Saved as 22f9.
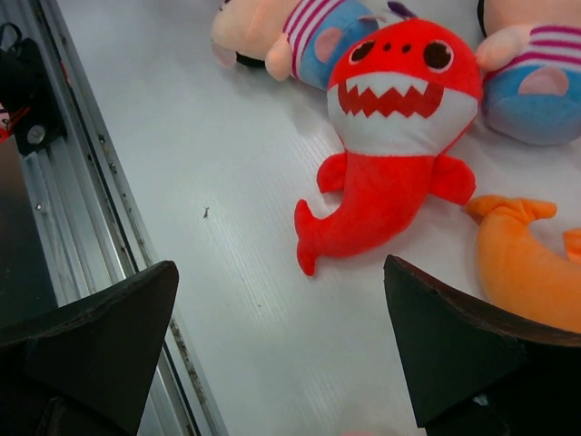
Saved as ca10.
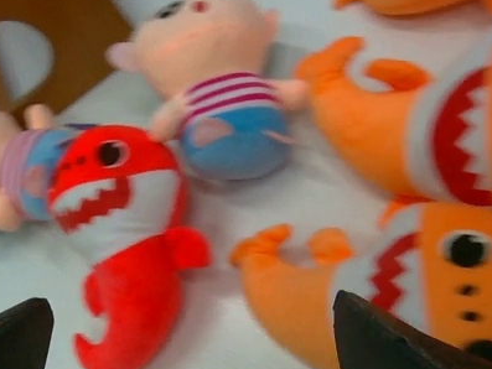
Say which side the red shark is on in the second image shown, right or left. Left
